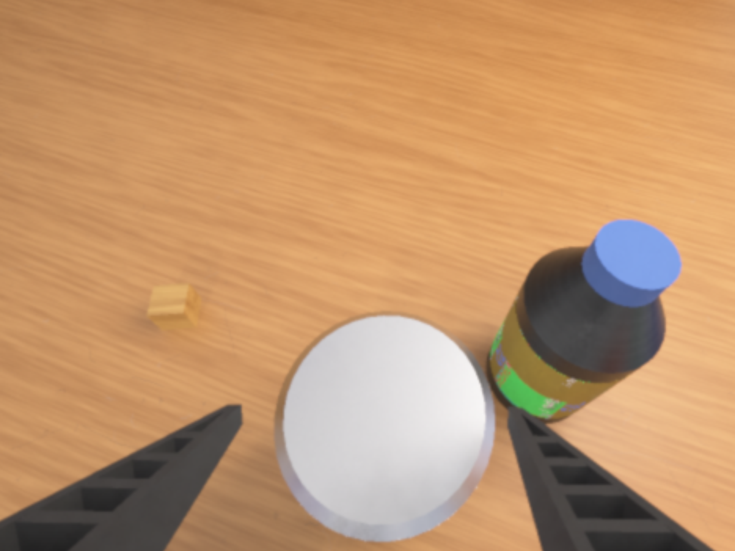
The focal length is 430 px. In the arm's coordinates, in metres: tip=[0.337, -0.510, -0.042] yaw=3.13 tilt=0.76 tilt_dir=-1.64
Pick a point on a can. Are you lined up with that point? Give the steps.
Can: pixel (383, 426)
Spot straight below the gripper: (375, 423)
Offset right in the picture ≈ 0.003 m
Offset up in the picture ≈ -0.001 m
Picture right, in the arm's axes = (cos(yaw), sin(yaw)) = (cos(3.13), sin(3.13)) = (-1.000, 0.012)
Picture up, in the arm's axes = (-sin(yaw), cos(yaw)) = (-0.012, -1.000)
Move = offset right × picture right + offset up × picture up = 0.003 × (-1.000, 0.012) + (-0.001) × (-0.012, -1.000) = (-0.003, 0.001) m
Goal = tip + move = (0.337, -0.510) + (-0.003, 0.001) = (0.334, -0.509) m
Length of the move = √((-0.003)² + 0.001²) = 0.003 m
Lined up (within 0.02 m)? 0.003 < 0.02, so yes
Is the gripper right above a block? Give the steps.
Block: pixel (175, 306)
Spot straight below the gripper: (375, 423)
Offset right in the picture ≈ -0.128 m
Offset up in the picture ≈ 0.083 m
Picture right, in the arm's axes = (cos(yaw), sin(yaw)) = (cos(3.13), sin(3.13)) = (-1.000, 0.012)
Picture up, in the arm's axes = (-sin(yaw), cos(yaw)) = (-0.012, -1.000)
Move = offset right × picture right + offset up × picture up = -0.128 × (-1.000, 0.012) + 0.083 × (-0.012, -1.000) = (0.127, -0.085) m
Goal = tip + move = (0.337, -0.510) + (0.127, -0.085) = (0.464, -0.595) m
Length of the move = √(0.127² + (-0.085)²) = 0.153 m
Lined up (within 0.02 m)? 0.153 ≥ 0.02, so no
